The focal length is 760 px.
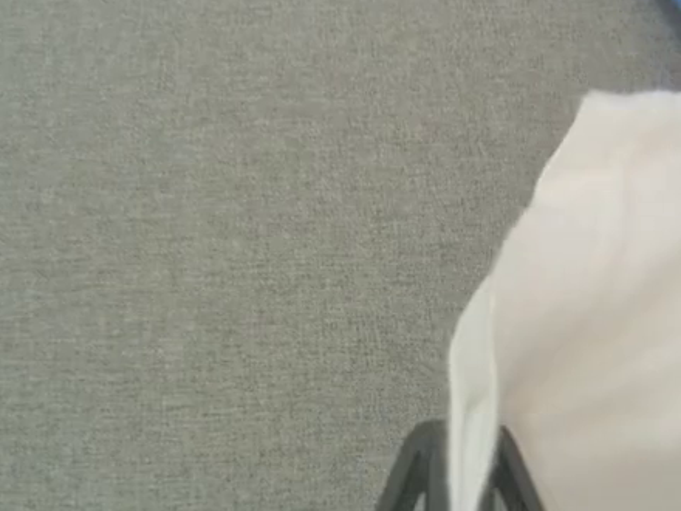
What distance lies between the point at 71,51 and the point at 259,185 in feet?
0.31

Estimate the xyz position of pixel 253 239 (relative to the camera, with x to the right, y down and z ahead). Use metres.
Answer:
(-0.025, -0.004, 0.233)

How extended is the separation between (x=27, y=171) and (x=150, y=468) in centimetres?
10.8

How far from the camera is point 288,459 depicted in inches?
7.87

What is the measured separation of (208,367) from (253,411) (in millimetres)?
18

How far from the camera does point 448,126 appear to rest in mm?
248

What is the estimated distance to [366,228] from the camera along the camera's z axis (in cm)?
23.0

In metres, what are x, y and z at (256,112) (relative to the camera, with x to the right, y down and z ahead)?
(-0.026, -0.045, 0.261)

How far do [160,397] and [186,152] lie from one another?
81mm

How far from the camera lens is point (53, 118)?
0.27 meters

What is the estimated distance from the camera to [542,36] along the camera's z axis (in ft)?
0.88

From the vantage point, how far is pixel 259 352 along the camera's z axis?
0.21 meters

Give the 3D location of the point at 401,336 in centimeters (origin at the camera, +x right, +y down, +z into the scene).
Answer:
(1.7, 2.3, 21.1)

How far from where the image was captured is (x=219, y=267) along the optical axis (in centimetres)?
23.0

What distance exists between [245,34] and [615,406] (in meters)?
0.20

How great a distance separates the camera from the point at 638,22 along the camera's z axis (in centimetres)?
26.8

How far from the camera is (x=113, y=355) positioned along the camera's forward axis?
0.22 m
